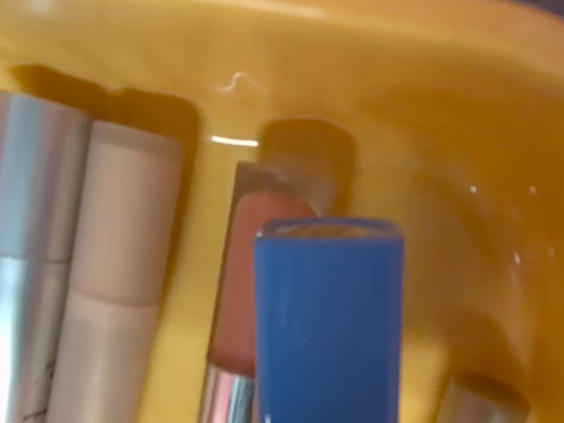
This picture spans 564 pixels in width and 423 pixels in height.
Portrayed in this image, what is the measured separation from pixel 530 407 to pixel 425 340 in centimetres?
2.9

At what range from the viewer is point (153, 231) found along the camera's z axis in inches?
4.85

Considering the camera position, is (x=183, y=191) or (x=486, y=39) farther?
(x=183, y=191)

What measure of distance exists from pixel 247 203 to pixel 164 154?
2.1 centimetres

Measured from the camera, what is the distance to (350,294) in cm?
6.7

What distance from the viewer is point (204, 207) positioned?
13.7 centimetres

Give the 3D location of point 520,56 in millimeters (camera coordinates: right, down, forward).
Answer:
(30, -18, 66)

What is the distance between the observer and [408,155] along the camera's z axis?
0.127 m

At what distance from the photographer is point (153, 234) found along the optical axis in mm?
123

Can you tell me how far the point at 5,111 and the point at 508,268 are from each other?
11.8 cm

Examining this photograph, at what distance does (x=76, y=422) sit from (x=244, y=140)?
74mm

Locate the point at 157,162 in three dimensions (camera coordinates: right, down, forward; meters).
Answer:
(-0.027, -0.009, 0.122)

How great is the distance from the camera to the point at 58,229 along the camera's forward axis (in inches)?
4.84

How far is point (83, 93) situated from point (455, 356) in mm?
107

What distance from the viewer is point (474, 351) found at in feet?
0.427

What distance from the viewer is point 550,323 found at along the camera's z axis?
117 mm

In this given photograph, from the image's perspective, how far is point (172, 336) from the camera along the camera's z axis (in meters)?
0.141

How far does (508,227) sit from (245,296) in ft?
0.214

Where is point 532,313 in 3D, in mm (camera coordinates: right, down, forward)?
(61, 23, 124)
